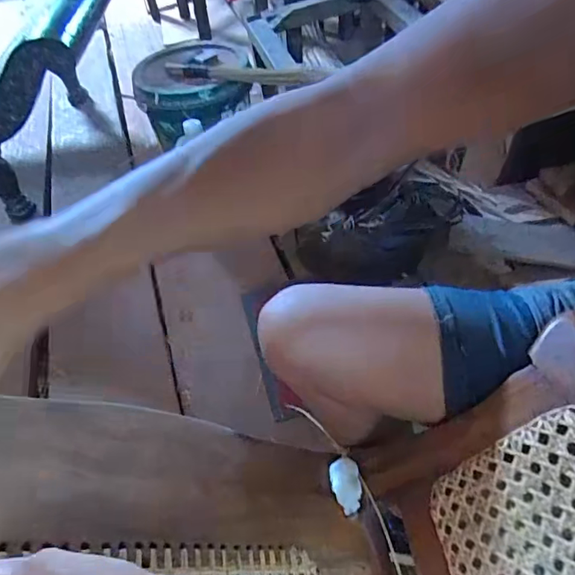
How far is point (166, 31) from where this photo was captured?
2.156 m

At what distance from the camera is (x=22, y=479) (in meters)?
0.323

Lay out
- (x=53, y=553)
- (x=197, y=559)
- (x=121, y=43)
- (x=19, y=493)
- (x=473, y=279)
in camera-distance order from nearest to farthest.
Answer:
(x=53, y=553)
(x=19, y=493)
(x=197, y=559)
(x=473, y=279)
(x=121, y=43)

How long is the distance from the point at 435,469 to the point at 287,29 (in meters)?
1.199

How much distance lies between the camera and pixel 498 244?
1047 millimetres

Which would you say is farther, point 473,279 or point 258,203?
point 473,279

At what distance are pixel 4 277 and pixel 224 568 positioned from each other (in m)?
0.290

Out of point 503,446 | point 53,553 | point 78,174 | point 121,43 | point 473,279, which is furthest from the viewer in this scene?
point 121,43

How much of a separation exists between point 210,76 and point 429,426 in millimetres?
917

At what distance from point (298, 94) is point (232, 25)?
7.395 ft

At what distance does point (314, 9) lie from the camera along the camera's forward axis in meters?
1.277

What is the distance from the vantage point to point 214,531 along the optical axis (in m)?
0.398

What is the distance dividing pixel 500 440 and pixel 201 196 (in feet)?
1.115

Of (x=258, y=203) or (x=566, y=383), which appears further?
(x=566, y=383)

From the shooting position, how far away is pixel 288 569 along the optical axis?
0.426 metres

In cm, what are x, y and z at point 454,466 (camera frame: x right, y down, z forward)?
(15.8, 16.9, 46.8)

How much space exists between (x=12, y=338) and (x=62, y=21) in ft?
3.704

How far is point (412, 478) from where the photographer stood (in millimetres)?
494

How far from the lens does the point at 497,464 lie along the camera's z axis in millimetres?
428

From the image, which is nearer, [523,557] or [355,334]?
[523,557]

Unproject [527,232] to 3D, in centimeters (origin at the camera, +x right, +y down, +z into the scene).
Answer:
(51.5, -11.9, 104.6)

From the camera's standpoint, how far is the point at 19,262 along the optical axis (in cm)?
23.9

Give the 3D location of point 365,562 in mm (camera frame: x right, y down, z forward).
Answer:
(76, 270, 486)
